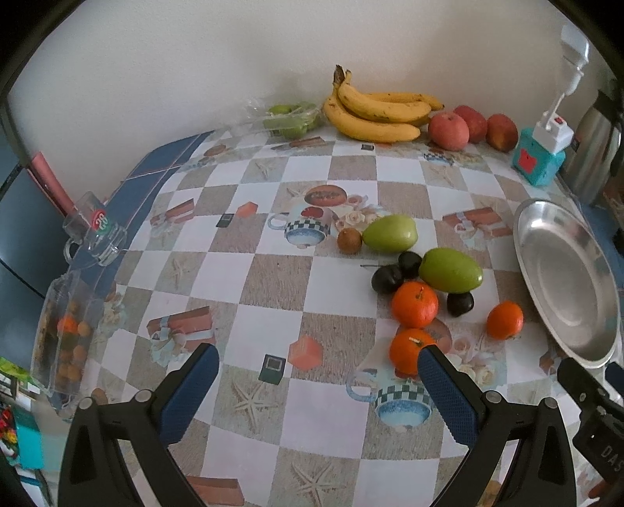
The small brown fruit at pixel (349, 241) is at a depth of 22.8 cm.
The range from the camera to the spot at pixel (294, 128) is 35.8 cm.
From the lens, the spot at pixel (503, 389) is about 14.8 cm away.
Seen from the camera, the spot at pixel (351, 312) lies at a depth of 21.2 cm.
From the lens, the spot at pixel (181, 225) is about 30.8 cm away.
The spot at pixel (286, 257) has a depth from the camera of 25.2 cm.
